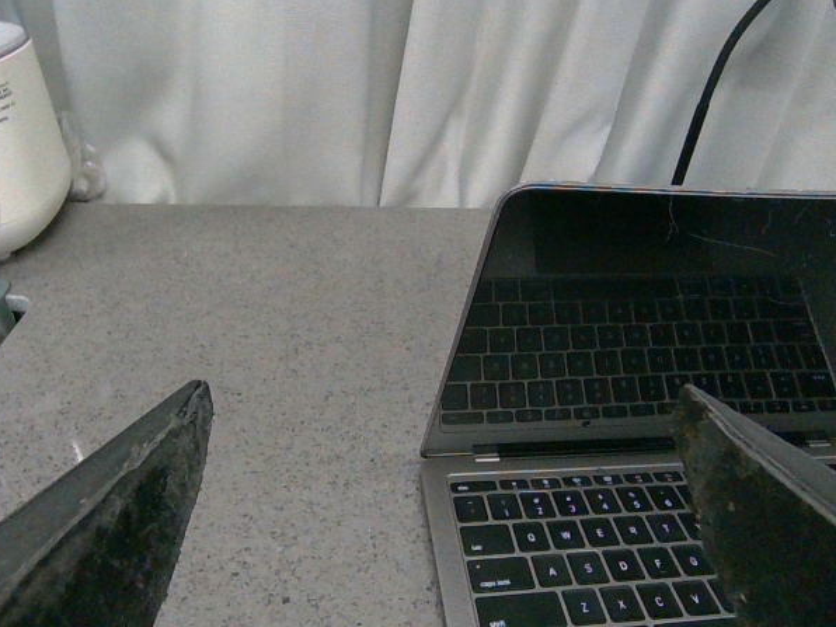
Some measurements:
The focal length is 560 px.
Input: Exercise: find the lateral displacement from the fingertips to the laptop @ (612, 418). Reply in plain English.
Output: The TCP must translate sideways to align with the laptop @ (612, 418), by 4.8 inches to the right.
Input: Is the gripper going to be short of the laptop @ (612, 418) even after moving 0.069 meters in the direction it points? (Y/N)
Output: Y.
